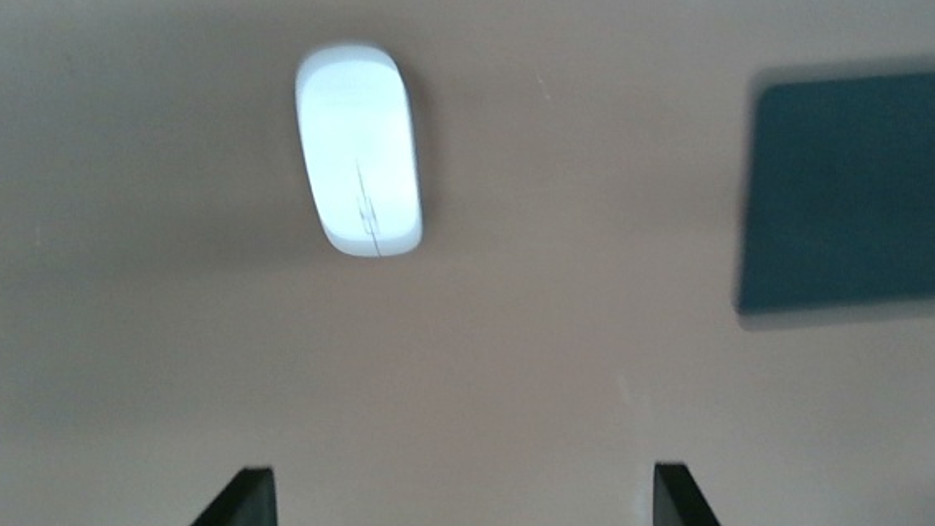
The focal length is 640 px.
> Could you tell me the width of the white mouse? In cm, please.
5.8
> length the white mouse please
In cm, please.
11.9
